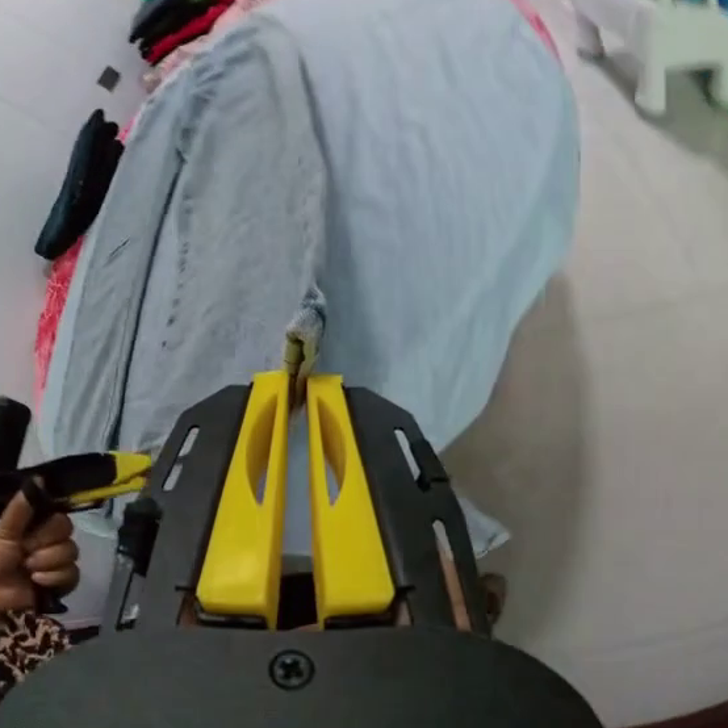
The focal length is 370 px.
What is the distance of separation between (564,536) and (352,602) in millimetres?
984

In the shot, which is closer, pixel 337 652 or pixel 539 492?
pixel 337 652

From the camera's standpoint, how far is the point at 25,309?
2.823 ft

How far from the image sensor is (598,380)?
2.799 feet

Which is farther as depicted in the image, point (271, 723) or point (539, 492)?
point (539, 492)

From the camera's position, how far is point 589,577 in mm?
740

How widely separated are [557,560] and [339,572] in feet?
3.270

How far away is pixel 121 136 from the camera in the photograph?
953mm

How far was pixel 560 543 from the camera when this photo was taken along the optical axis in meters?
0.802

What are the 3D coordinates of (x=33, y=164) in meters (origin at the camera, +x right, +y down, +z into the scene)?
(-1.186, -0.799, 0.886)

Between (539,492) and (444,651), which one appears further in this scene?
(539,492)

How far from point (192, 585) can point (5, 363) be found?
4.237ft

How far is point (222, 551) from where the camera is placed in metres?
0.062

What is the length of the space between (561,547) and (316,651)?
1.002 meters

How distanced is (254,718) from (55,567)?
291mm

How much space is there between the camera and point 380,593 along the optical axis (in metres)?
0.060

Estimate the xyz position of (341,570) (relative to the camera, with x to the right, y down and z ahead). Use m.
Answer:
(-0.003, 0.039, 0.063)

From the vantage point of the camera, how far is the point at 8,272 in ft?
2.651

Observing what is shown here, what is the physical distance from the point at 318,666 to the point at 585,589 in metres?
1.040

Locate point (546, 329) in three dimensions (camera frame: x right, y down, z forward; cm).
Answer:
(49.8, -9.9, 94.8)

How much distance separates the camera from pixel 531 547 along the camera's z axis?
0.833 meters
